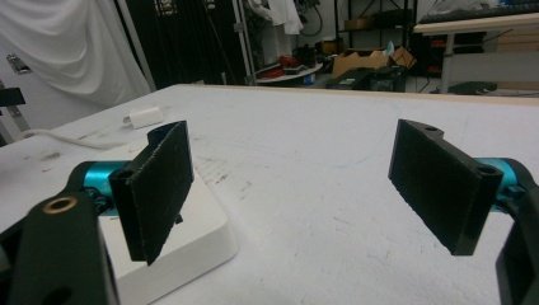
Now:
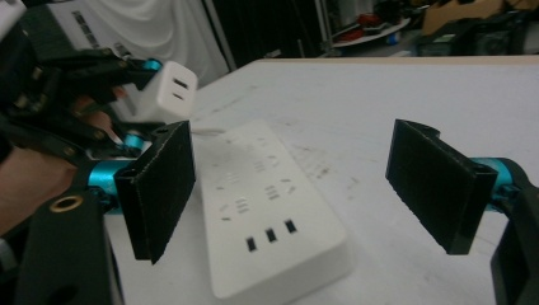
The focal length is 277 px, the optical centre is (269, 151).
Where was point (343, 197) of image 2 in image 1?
[237, 197]
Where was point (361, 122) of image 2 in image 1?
[261, 137]
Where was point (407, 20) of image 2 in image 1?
[320, 65]
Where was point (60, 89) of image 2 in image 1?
out of view
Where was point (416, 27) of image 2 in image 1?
[327, 71]
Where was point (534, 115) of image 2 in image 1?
[386, 131]
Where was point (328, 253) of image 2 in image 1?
[209, 237]
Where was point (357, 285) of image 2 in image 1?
[238, 268]
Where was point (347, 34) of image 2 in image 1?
[269, 72]
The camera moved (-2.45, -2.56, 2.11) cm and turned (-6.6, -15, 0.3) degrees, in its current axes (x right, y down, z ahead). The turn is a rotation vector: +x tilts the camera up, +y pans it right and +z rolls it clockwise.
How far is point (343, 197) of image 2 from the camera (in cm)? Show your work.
Match in image 1: (237, 197)
Lens distortion: small
With the camera's turn undone = (237, 197) rotated by (6.6, 15, -0.3) degrees = (310, 165)
Parallax in x = 310 − 343 = -33 px
Pixels from centre = 310 − 269 = 41 px
Depth = (focal length × move right − pixels from centre × move ahead) / parallax = (277 × (-2.45) − 41 × 2.11) / (-33) = (-678.65 − 86.51) / (-33) = -765.16 / (-33) = 23.2 cm
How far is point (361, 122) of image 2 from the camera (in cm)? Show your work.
Match in image 1: (261, 137)
Lens distortion: small
With the camera's turn undone = (261, 137) rotated by (6.6, 15, -0.3) degrees = (335, 104)
Parallax in x = 335 − 361 = -26 px
Pixels from centre = 335 − 269 = 66 px
Depth = (focal length × move right − pixels from centre × move ahead) / parallax = (277 × (-2.45) − 66 × 2.11) / (-26) = (-678.65 − 139.26) / (-26) = -817.91 / (-26) = 31.5 cm
